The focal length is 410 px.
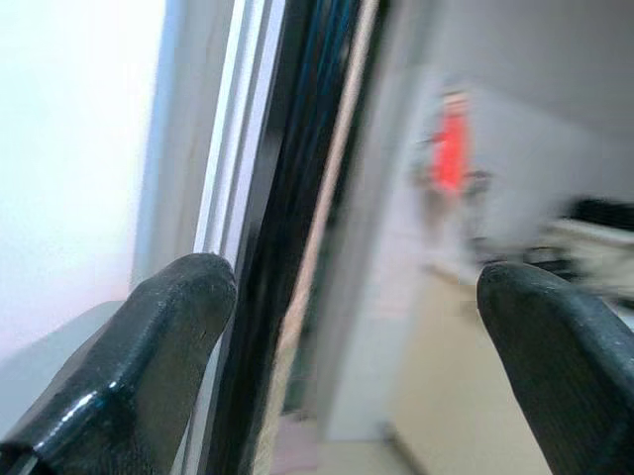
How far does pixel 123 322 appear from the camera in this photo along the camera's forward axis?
0.066 m

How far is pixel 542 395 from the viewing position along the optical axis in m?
0.073

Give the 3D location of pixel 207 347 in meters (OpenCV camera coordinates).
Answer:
(-0.024, 0.024, 0.088)

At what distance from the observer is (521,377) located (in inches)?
3.15

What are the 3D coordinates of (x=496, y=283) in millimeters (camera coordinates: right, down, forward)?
(41, 11, 91)

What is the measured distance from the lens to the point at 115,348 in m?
0.061

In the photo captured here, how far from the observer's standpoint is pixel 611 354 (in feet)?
0.201

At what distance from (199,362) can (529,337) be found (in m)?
0.067

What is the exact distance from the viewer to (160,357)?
0.213ft

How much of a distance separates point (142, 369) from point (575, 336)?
0.070 m

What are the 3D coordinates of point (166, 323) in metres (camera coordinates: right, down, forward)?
(-0.025, 0.015, 0.068)

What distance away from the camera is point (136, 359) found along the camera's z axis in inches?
2.38

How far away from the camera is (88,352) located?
0.200 ft

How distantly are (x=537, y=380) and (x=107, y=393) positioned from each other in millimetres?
73

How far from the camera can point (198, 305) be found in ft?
0.259

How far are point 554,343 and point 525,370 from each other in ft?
0.035
